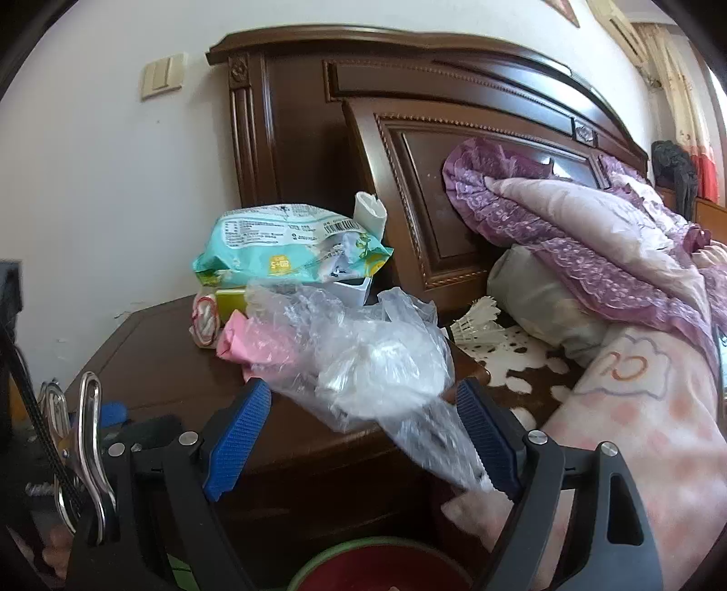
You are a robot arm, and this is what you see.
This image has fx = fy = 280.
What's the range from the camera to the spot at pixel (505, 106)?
0.478 m.
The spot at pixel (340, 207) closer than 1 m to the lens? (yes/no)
Yes.
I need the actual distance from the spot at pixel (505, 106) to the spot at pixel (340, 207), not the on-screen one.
0.487 m.
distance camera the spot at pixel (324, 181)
0.443 m.
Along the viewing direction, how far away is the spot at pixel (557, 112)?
0.534 m.
